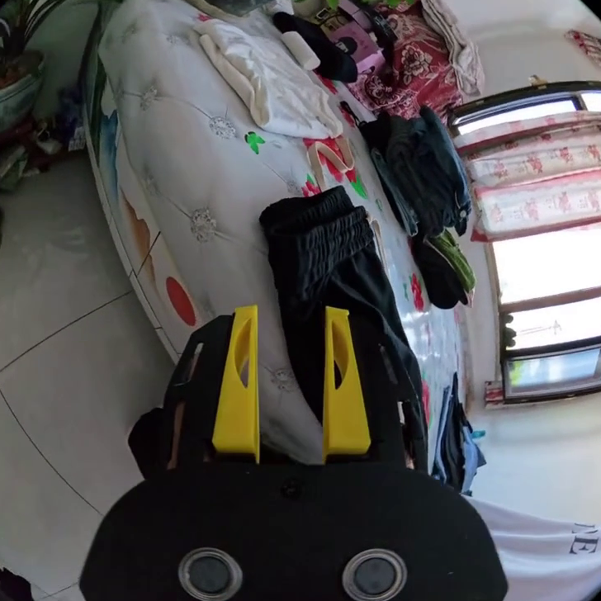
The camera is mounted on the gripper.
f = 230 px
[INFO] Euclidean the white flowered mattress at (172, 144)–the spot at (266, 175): 10.8cm.
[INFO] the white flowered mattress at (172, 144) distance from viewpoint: 18.3cm.
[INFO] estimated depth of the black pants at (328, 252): 20.4cm.
